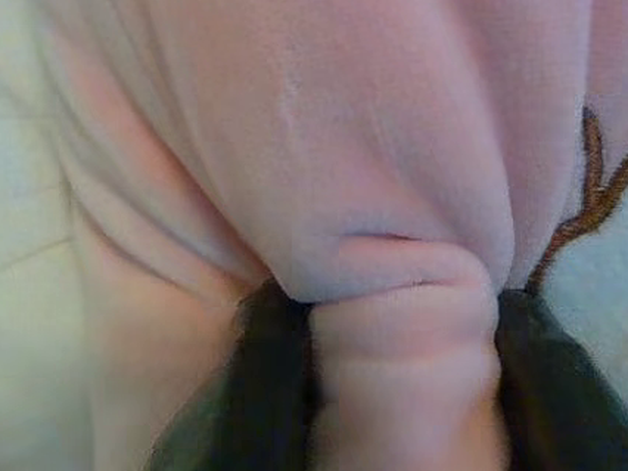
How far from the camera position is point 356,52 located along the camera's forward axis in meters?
0.07

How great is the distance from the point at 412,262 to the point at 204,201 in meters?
0.04

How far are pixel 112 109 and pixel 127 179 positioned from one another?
11mm

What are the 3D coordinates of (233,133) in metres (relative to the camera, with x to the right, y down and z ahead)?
(-0.009, -0.012, 0.073)

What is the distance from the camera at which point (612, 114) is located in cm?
8.5

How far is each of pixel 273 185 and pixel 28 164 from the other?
0.07m

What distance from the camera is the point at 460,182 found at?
74mm

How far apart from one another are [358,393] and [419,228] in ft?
0.07

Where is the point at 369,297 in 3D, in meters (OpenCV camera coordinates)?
(0.007, 0.008, 0.075)

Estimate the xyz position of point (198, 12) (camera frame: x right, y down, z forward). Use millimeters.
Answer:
(-13, -25, 70)

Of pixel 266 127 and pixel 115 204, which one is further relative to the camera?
pixel 115 204

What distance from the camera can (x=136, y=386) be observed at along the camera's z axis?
0.339 feet

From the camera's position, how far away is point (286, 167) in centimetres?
7.1

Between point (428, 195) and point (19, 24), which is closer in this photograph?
point (428, 195)

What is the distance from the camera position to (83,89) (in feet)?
0.32

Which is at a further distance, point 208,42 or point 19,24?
point 19,24

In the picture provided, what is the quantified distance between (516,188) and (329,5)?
3.6cm

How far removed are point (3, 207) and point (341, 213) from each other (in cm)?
7.6

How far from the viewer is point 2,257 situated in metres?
0.12

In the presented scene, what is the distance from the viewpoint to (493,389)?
0.241ft

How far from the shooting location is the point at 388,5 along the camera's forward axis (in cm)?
6.6
